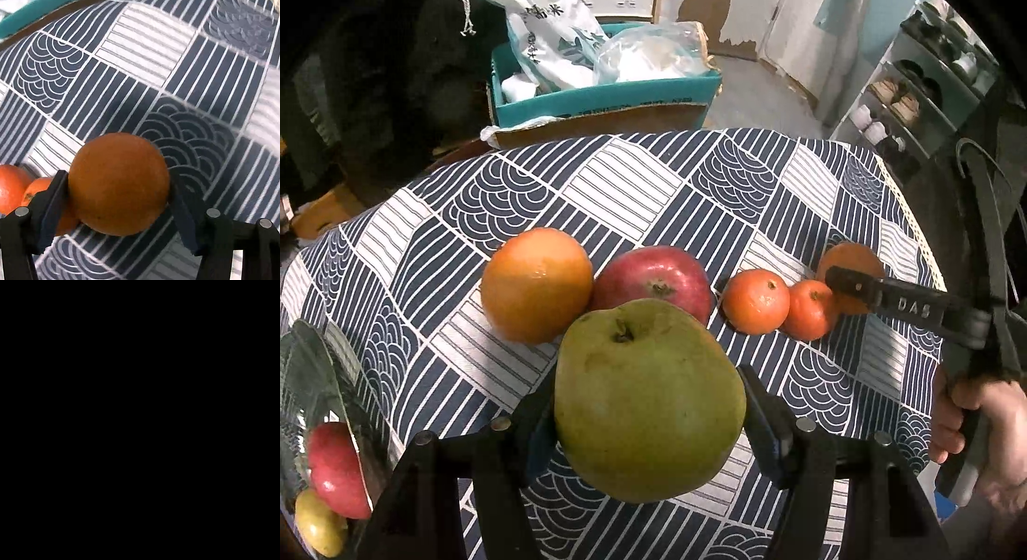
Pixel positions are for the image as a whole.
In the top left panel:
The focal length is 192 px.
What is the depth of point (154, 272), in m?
0.111
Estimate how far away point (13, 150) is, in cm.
17.5
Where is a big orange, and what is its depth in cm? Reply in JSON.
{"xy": [119, 184], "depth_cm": 8.8}
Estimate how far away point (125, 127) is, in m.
0.154
